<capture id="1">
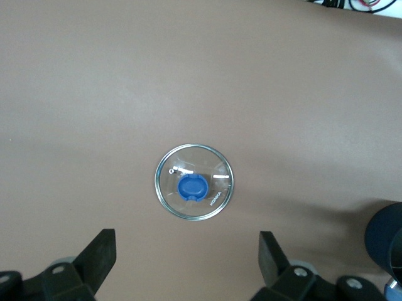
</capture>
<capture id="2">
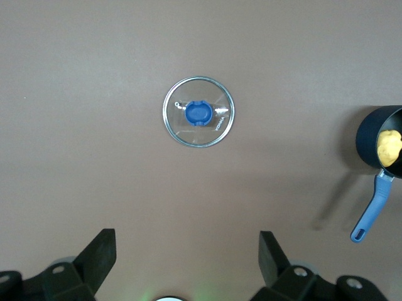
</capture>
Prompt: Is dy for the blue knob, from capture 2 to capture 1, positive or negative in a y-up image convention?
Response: Negative

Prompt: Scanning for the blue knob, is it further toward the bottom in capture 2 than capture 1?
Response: No

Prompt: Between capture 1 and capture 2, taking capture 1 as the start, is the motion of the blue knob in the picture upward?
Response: Yes

